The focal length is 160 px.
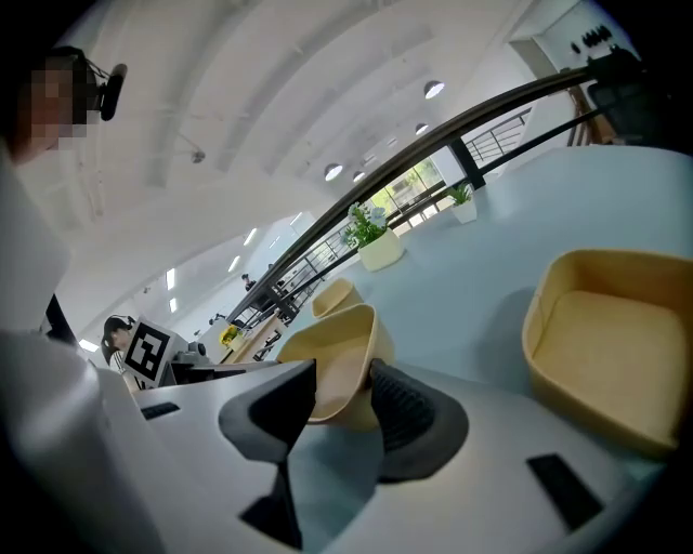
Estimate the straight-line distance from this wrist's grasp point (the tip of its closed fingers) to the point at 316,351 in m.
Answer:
0.101

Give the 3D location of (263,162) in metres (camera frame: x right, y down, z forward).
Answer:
(-1.968, -2.857, 3.212)

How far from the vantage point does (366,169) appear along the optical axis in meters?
5.387

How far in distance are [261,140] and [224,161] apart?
2.919ft

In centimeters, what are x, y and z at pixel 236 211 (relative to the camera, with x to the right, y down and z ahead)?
(-232.3, -148.7, 297.9)

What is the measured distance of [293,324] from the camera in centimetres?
58.7

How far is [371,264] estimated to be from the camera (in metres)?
0.457

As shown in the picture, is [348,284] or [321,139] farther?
[321,139]

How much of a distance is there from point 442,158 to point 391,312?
722.3cm

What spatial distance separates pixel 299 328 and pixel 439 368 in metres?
0.449

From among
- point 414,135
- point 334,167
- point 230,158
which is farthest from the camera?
point 414,135

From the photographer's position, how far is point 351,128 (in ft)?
11.921

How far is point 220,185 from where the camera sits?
2.742 metres

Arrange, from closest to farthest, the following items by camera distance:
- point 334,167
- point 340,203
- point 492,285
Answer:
1. point 492,285
2. point 340,203
3. point 334,167

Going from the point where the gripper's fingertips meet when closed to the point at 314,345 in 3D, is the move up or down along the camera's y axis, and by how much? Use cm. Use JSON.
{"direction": "down", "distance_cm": 2.9}

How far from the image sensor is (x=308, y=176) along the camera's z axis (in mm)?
4712

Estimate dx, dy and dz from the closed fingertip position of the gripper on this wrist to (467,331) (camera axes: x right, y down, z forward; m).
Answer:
(0.132, -0.001, 0.034)

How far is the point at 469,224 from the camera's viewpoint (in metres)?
0.302

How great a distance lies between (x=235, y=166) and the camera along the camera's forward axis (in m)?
2.728

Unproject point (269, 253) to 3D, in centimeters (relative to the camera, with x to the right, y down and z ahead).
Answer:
(-295.3, -105.4, 598.1)

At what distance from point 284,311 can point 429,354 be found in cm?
124.6

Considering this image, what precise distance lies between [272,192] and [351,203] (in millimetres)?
4261

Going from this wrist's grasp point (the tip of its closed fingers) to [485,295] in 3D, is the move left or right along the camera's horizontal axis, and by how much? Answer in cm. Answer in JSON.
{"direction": "right", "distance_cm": 16.9}

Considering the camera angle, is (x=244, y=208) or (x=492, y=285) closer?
(x=492, y=285)

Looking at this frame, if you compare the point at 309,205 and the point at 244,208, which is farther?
the point at 309,205

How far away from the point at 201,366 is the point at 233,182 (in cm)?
441.6

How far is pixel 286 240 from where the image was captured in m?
5.668
